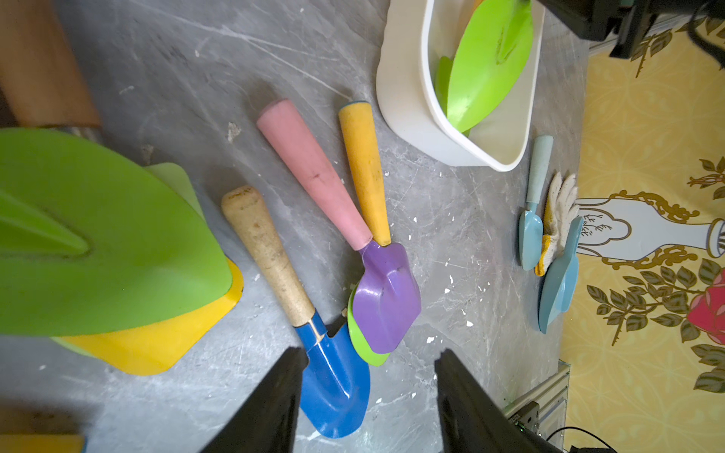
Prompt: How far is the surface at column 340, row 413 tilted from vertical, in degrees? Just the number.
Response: 85

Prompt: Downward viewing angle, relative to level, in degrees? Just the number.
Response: 53

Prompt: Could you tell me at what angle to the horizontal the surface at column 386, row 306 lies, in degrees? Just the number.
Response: 15

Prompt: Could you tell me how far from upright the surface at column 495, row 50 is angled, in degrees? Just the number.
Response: 65

